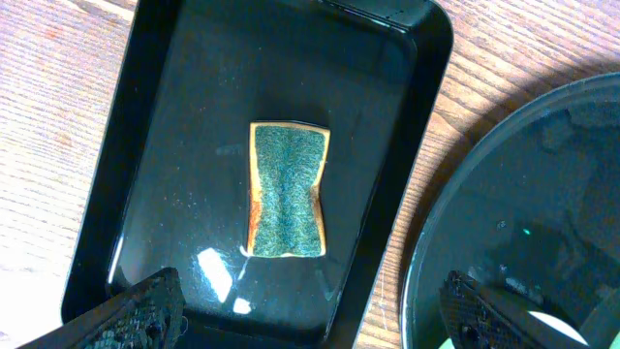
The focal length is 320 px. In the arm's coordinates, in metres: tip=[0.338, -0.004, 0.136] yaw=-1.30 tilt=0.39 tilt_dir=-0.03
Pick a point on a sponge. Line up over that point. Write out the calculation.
Sponge: pixel (289, 189)
Where the gripper would land: (288, 209)
Gap right in the image ≈ 0.001 m
Gap up in the image ≈ 0.013 m
Image right, in the arm's axes = (cos(yaw), sin(yaw)) = (cos(-1.30), sin(-1.30)) = (0.267, -0.964)
Image up, in the arm's axes = (-sin(yaw), cos(yaw)) = (0.964, 0.267)
Move = gap right × image right + gap up × image up = 0.001 × (0.267, -0.964) + 0.013 × (0.964, 0.267) = (0.013, 0.003) m
Target = tip + move = (0.338, -0.004) + (0.013, 0.003) = (0.351, -0.001) m
Distance to move = √(0.013² + 0.003²) = 0.013 m
Lined up already (within 0.02 m)? 0.013 < 0.02, so yes
